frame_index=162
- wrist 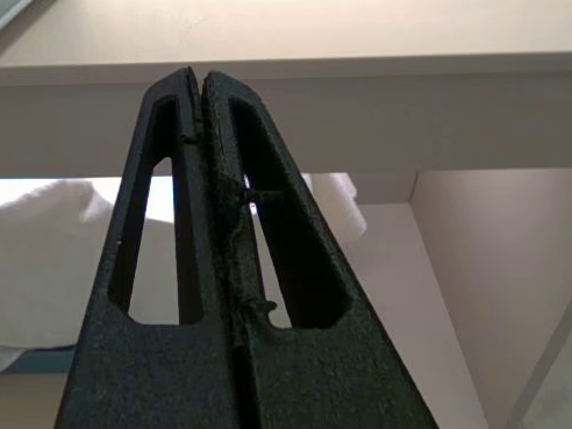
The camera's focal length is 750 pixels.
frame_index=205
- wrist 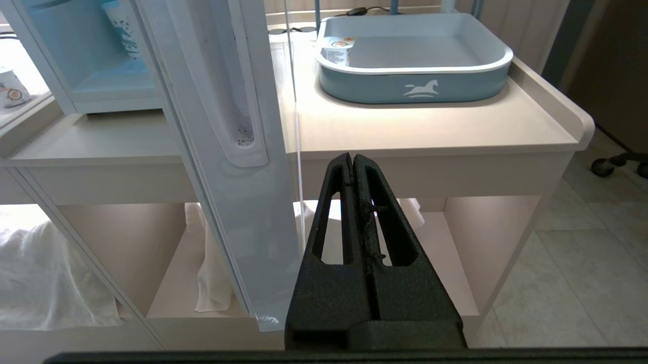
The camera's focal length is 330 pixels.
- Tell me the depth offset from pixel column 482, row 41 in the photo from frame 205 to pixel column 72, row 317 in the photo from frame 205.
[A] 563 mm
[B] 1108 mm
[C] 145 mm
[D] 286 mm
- [C] 145 mm
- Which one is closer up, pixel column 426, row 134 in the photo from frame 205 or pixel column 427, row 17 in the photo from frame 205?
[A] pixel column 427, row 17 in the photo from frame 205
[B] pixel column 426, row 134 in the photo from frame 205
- [B] pixel column 426, row 134 in the photo from frame 205
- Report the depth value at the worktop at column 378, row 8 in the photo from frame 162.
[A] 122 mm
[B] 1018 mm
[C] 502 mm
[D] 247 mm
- [C] 502 mm
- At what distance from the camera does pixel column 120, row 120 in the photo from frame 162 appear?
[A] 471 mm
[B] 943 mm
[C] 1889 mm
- [A] 471 mm
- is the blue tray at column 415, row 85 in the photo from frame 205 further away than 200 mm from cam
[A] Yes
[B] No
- [A] Yes
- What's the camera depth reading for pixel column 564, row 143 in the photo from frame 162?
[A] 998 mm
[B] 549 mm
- [B] 549 mm
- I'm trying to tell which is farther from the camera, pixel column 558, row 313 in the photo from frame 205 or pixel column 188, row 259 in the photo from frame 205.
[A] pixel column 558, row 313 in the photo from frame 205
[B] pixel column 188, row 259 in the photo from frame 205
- [A] pixel column 558, row 313 in the photo from frame 205
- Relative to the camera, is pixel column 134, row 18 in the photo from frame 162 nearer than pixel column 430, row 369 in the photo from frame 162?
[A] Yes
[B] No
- [A] Yes
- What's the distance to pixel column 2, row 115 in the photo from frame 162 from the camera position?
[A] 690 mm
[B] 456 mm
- [B] 456 mm
